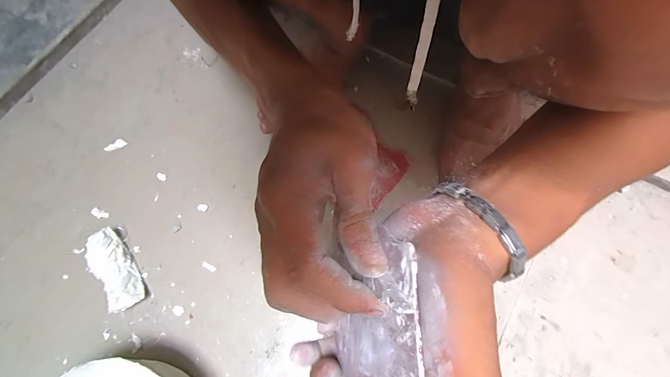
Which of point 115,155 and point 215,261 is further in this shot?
point 115,155

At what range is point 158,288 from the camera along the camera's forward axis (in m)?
0.407

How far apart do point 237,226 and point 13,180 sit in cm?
34.1

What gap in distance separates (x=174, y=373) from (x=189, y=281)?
108mm

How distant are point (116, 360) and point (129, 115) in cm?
35.4

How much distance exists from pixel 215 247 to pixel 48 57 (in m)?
0.437

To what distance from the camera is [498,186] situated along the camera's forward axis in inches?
6.84

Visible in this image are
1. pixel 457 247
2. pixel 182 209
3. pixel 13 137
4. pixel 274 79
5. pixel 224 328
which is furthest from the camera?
pixel 13 137

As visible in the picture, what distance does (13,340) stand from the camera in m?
0.396

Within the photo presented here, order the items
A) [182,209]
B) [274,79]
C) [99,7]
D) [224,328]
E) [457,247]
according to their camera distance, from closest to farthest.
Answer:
[457,247] < [274,79] < [224,328] < [182,209] < [99,7]

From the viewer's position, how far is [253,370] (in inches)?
14.76

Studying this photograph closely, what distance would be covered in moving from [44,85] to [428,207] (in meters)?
0.645

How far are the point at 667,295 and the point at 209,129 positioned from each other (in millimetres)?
633

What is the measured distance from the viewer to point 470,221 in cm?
15.5

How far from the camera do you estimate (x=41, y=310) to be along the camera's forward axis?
409 millimetres

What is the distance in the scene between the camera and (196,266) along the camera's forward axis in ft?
1.360

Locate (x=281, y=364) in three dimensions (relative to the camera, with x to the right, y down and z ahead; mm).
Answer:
(-63, 210, 375)

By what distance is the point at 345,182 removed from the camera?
0.567 ft

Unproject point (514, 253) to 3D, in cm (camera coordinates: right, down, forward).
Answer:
(8.3, 3.0, 14.5)

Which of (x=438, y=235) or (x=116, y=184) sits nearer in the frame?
(x=438, y=235)

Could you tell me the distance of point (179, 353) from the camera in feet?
1.253

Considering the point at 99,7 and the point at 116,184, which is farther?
the point at 99,7

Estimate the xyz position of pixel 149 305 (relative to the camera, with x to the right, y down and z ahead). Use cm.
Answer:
(-23.6, 14.9, 40.1)
